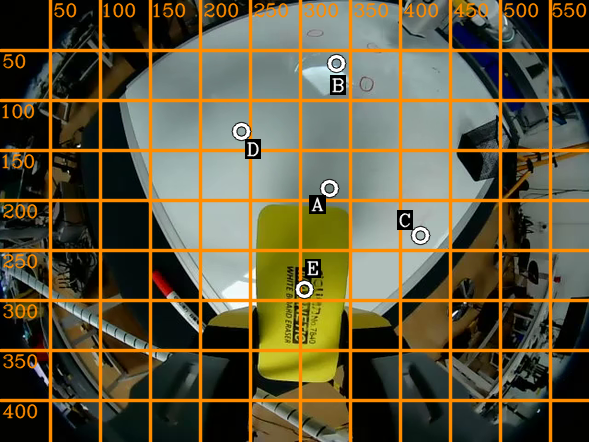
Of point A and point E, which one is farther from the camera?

point A

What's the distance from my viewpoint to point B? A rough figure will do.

22 centimetres

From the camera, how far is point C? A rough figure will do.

23 centimetres

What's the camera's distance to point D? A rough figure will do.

21 centimetres

